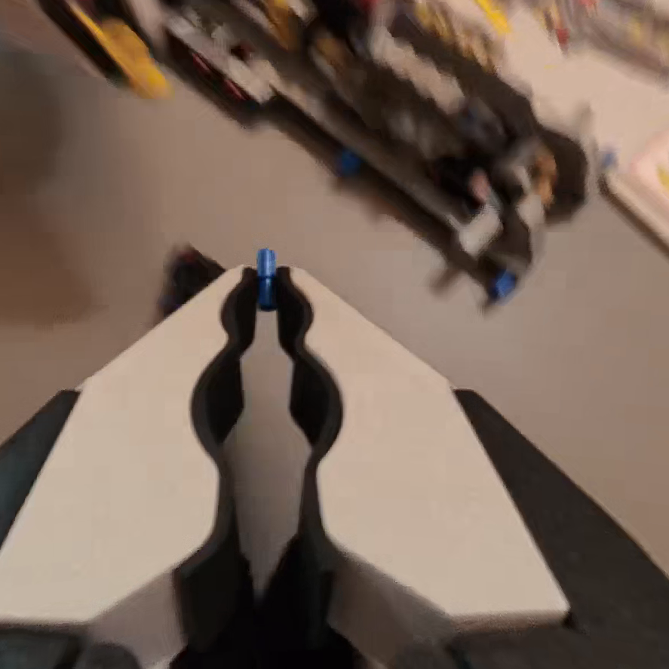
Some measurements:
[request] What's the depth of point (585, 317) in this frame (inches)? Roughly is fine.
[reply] about 8 in
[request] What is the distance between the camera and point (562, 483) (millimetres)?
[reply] about 83 mm
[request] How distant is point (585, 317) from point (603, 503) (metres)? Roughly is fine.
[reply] about 0.06 m
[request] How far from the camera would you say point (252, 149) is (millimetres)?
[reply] about 210 mm
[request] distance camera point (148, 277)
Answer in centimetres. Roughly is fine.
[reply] about 19 cm
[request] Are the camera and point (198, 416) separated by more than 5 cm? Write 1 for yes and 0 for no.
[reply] 1
